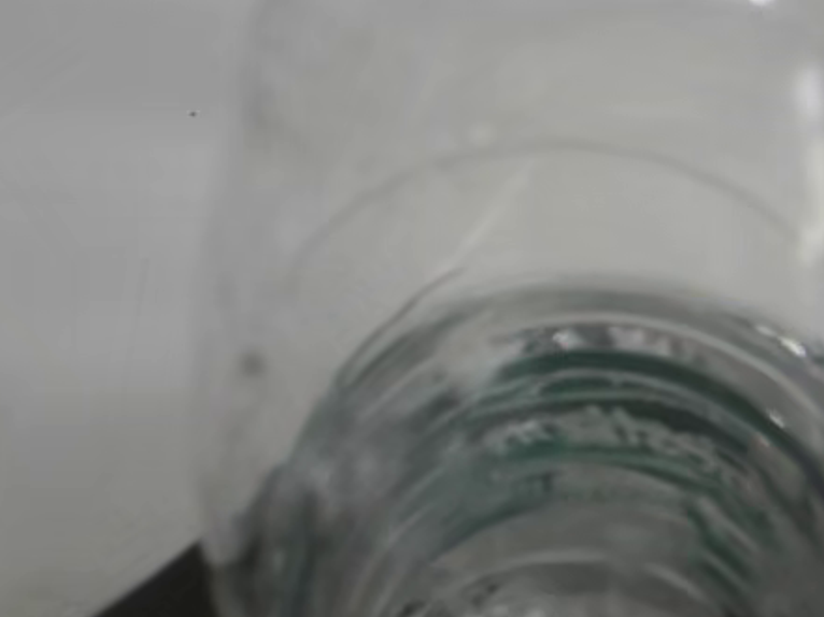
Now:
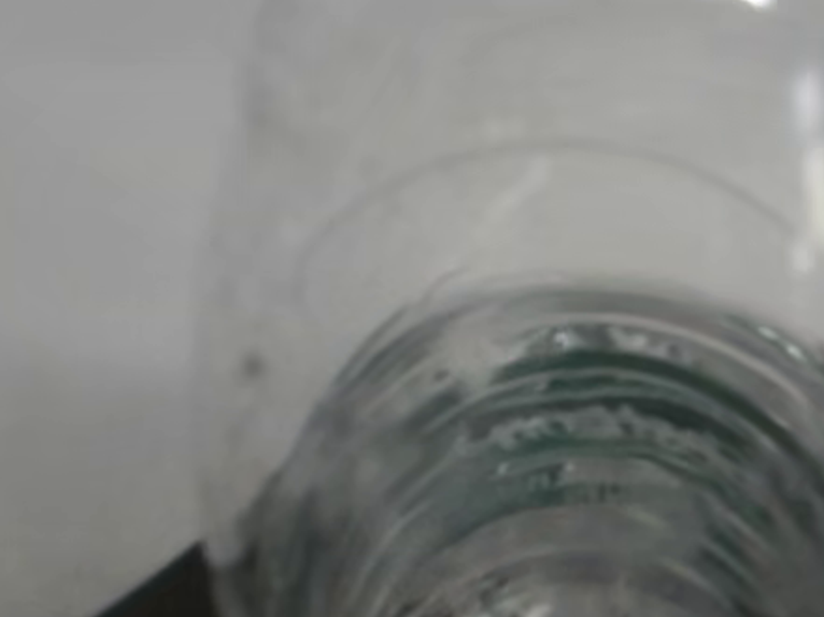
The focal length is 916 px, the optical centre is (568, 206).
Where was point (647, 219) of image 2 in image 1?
[618, 217]
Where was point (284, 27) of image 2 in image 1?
[246, 36]
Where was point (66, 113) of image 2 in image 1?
[25, 130]
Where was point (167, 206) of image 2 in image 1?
[133, 222]
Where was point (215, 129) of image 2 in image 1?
[179, 142]
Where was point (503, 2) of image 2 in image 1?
[466, 5]
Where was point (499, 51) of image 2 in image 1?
[464, 54]
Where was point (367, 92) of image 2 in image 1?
[332, 99]
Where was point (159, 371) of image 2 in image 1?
[132, 389]
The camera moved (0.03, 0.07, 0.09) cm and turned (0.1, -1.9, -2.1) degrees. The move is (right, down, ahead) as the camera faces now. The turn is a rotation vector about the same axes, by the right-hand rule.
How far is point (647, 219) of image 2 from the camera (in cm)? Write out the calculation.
Same point in image 1: (618, 217)
Lens distortion: small
Without the rotation = (618, 217) rotated by (-0.1, 1.9, 2.1) degrees = (648, 221)
Disparity in y = 221 − 219 = 2 px, too small to triangulate
Estimated depth ≈ 24.9 cm
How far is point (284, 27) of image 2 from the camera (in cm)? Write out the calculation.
Same point in image 1: (246, 36)
Lens distortion: small
Without the rotation = (246, 36) rotated by (-0.1, 1.9, 2.1) degrees = (286, 28)
Disparity in x = 286 − 284 = 2 px, too small to triangulate
Estimated depth ≈ 34.7 cm
